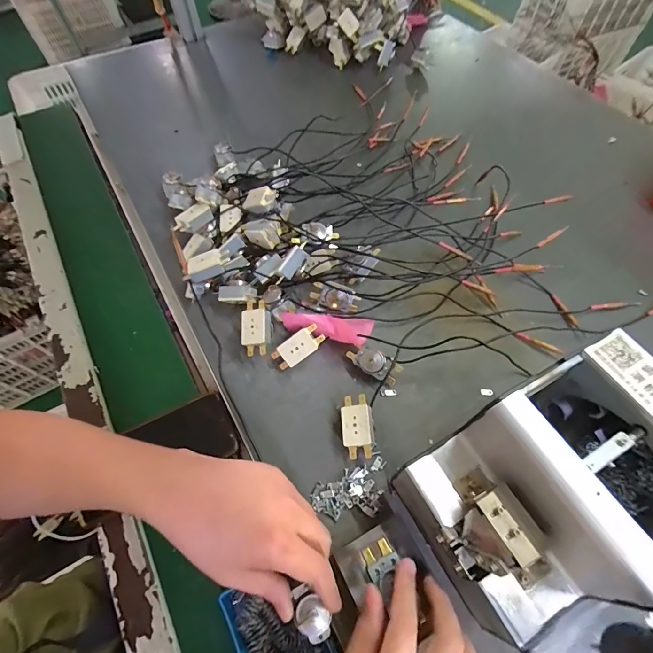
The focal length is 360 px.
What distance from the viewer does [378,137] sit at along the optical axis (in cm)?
60.4

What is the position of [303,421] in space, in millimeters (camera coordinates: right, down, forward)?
(-24, 99, 379)

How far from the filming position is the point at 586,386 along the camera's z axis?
0.274 meters

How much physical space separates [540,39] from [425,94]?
4.888ft

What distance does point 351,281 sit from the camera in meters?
0.459

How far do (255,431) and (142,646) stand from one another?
0.652 feet

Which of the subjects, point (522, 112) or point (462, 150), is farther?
point (522, 112)

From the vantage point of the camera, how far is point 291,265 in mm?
418

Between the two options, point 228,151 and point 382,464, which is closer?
point 382,464

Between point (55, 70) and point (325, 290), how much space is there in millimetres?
1014

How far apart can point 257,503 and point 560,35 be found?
89.41 inches

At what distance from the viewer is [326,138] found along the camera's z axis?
0.547m

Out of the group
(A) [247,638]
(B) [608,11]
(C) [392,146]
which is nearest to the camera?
(A) [247,638]

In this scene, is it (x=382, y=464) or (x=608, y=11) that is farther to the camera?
(x=608, y=11)

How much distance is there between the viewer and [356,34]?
0.682 meters

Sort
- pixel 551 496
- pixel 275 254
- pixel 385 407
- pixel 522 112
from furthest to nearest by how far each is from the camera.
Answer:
pixel 522 112
pixel 275 254
pixel 385 407
pixel 551 496

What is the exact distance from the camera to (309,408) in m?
0.386

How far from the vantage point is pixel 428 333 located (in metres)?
0.433

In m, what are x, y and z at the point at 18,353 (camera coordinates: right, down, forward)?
(-0.817, 0.073, 0.962)

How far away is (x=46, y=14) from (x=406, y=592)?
2208 mm

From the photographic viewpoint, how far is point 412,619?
242 mm

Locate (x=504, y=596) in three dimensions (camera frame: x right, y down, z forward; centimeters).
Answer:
(11.7, 17.8, 23.9)

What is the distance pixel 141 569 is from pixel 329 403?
9.26 inches
